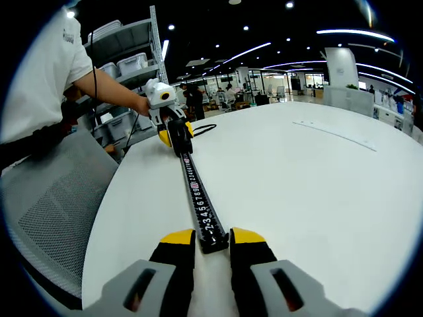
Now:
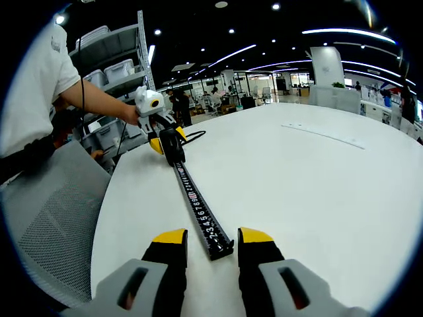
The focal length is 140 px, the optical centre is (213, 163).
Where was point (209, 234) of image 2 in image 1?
[205, 225]
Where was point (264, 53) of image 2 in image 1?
[278, 52]
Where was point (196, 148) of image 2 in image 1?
[205, 141]
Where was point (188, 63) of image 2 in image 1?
[202, 58]
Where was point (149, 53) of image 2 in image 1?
[163, 47]
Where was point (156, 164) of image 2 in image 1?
[163, 155]
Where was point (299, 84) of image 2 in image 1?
[313, 85]
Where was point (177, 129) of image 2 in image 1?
[186, 123]
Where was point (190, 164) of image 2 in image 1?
[197, 155]
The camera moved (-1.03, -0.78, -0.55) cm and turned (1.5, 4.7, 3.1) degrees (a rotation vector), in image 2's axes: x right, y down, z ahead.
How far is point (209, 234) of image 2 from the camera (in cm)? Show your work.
In image 1: (205, 225)
Lens distortion: too large to triangulate
Depth by eye ≈ 13.1 cm
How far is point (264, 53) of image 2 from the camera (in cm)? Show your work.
In image 1: (278, 52)
Lens distortion: too large to triangulate
Depth by eye ≈ 413.2 cm
